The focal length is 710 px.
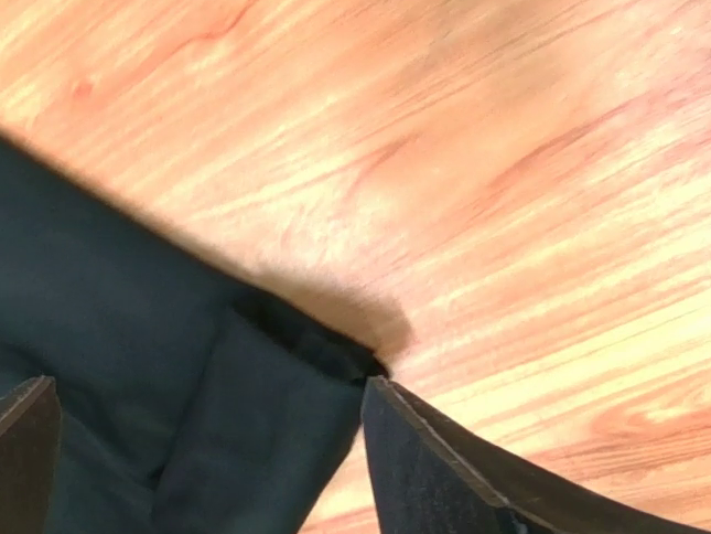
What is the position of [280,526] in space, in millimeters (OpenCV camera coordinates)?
(-27, 94, 251)

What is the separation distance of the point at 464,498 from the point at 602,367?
166 millimetres

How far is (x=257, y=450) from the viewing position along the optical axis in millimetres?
247

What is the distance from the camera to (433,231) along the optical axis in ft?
0.79

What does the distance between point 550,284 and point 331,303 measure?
0.235ft

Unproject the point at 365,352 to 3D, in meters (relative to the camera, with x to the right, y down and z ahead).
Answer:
(0.003, 0.031, 0.257)

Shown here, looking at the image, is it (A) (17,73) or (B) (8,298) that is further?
(B) (8,298)

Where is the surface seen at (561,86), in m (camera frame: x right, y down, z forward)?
(0.057, -0.051, 0.222)

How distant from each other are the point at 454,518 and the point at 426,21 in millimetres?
168

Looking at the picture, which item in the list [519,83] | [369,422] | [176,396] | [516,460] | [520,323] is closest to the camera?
[516,460]

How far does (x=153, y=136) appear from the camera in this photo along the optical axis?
0.834 ft

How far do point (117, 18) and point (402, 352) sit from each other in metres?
0.15

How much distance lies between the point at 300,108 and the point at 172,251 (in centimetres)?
7.2

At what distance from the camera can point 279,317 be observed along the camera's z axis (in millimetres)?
259

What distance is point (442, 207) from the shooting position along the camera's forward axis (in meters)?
0.24

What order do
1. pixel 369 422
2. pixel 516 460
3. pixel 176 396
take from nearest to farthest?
pixel 516 460 < pixel 369 422 < pixel 176 396

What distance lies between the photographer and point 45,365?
0.30 m

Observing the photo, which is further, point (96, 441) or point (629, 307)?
point (96, 441)

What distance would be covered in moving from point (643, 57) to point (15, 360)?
0.26 m

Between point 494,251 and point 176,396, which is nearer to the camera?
point 494,251

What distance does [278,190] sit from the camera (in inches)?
9.84

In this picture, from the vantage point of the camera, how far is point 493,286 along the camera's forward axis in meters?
0.24

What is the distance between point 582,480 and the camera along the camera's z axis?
0.836ft
